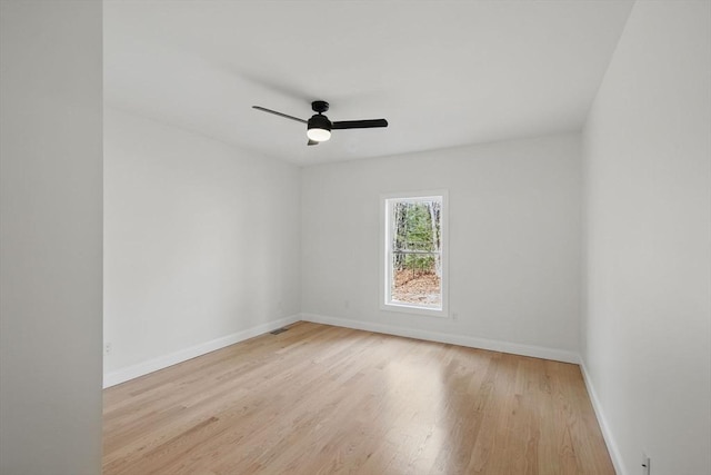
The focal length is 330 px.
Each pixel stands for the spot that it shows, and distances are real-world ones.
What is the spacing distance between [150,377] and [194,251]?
1428 mm

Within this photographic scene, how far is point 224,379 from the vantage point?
3371 millimetres

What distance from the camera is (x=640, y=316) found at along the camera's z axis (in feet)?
5.45

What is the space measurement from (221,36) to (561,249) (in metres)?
4.04

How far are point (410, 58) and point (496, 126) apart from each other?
1808 mm

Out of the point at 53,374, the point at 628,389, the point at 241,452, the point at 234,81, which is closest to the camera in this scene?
the point at 53,374

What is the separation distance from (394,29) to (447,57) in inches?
19.6

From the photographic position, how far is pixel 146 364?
3508 millimetres

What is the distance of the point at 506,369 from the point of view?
144 inches

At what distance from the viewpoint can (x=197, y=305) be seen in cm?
407

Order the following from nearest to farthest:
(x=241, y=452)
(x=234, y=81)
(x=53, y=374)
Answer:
(x=53, y=374) < (x=241, y=452) < (x=234, y=81)

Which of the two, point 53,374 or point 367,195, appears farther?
point 367,195

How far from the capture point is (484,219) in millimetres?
4363

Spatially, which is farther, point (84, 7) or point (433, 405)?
point (433, 405)

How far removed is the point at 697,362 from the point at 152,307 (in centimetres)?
420

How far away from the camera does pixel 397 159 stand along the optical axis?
16.3ft

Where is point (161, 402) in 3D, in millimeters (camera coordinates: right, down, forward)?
(-1714, 1454, 2916)

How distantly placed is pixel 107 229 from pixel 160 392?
5.37 ft

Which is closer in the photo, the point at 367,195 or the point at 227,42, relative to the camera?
the point at 227,42

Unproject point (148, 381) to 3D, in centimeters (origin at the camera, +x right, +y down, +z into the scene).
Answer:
(-210, 145, 334)

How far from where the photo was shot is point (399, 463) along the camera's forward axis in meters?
2.13

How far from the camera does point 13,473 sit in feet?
3.22

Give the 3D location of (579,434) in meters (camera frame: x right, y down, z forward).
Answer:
(1.66, 1.46, 2.45)
